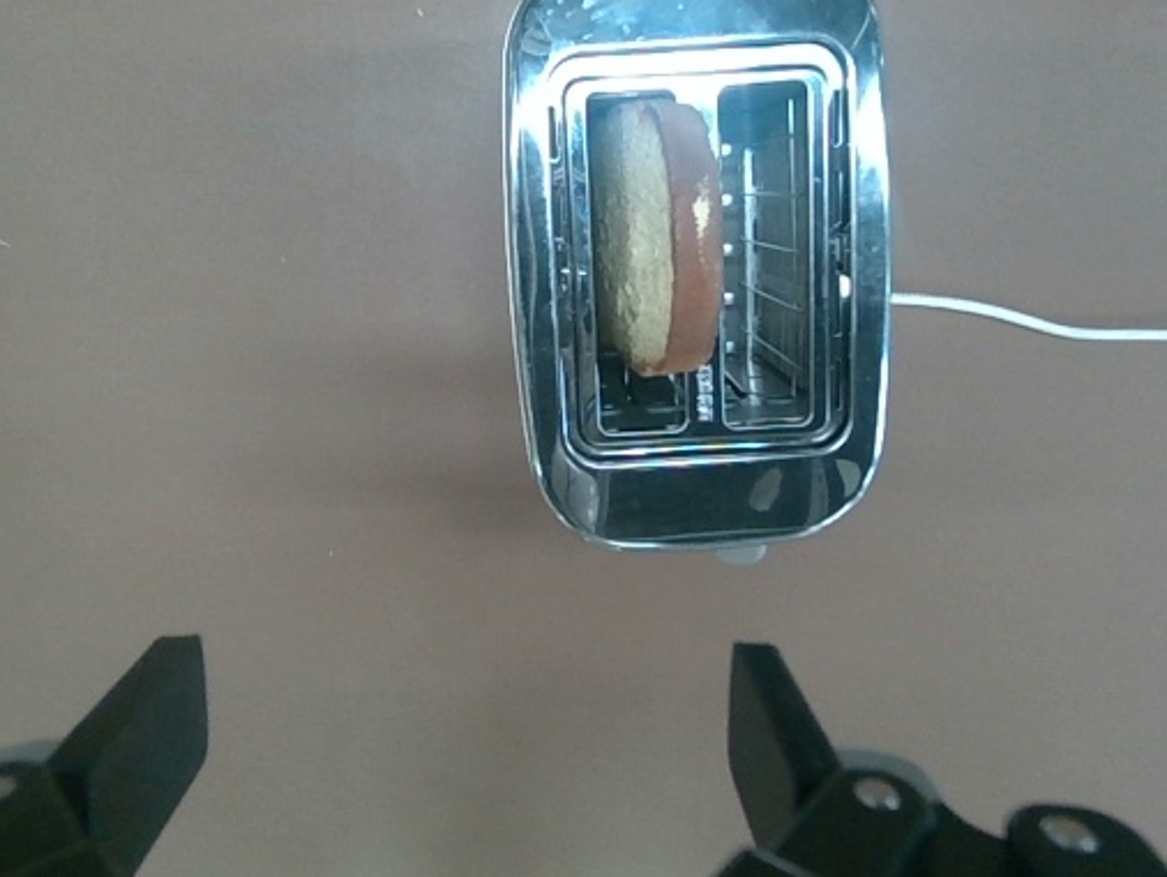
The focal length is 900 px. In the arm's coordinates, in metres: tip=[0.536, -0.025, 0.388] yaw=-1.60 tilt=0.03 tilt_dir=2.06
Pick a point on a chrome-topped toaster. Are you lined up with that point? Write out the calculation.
Chrome-topped toaster: pixel (716, 495)
Going straight down, the gripper lands at: (520, 413)
Gap right in the picture ≈ 0.080 m
Gap up in the picture ≈ -0.035 m
Picture right, in the arm's axes = (cos(yaw), sin(yaw)) = (cos(-1.60), sin(-1.60)) = (-0.029, -1.000)
Picture up, in the arm's axes = (-sin(yaw), cos(yaw)) = (1.000, -0.029)
Move = gap right · picture right + gap up · picture up = 0.080 · (-0.029, -1.000) + (-0.035) · (1.000, -0.029) = (-0.037, -0.079) m
New position = tip + move = (0.536, -0.025) + (-0.037, -0.079) = (0.499, -0.104) m
Distance to move = √((-0.037)² + (-0.079)²) = 0.087 m
Lined up (within 0.02 m)? 0.087 ≥ 0.02, so no
